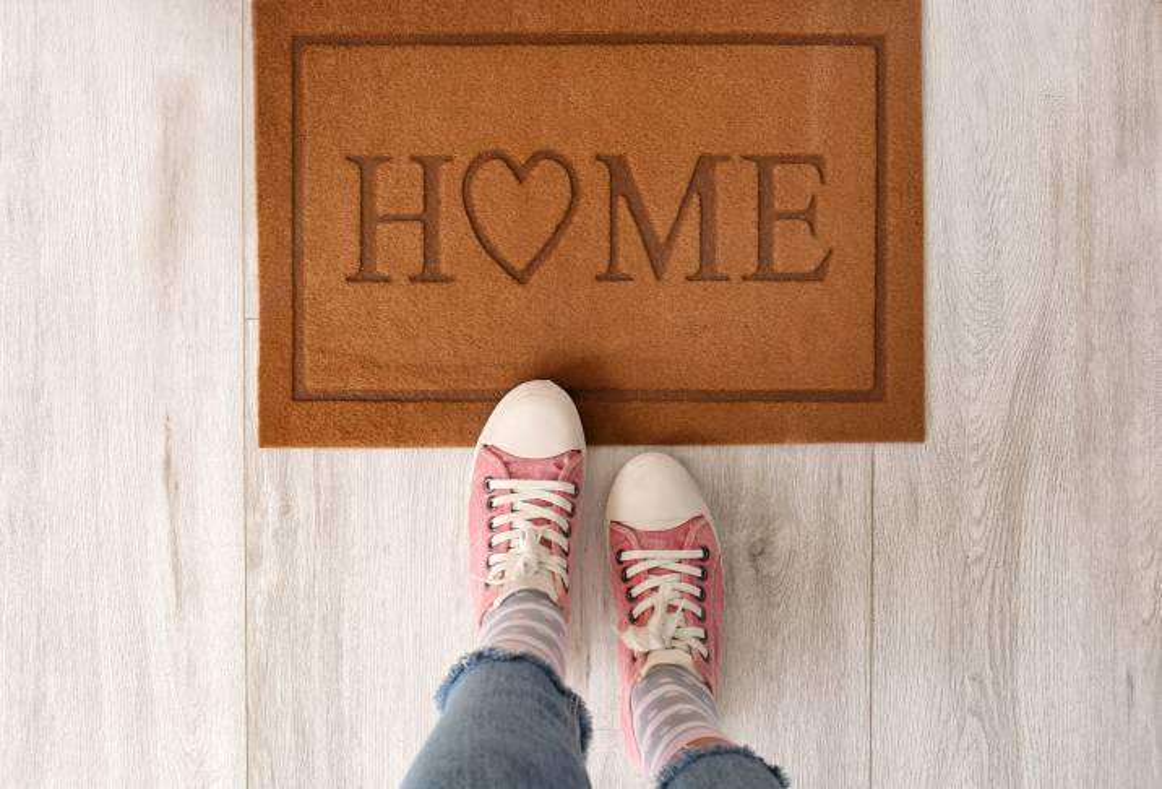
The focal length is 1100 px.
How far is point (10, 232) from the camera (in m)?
1.033
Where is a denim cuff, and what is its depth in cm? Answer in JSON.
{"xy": [516, 658], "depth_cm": 87.2}
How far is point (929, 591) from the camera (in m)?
1.034
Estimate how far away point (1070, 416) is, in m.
1.034
